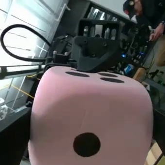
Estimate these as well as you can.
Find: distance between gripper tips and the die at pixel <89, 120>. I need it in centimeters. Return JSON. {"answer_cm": 1.9}
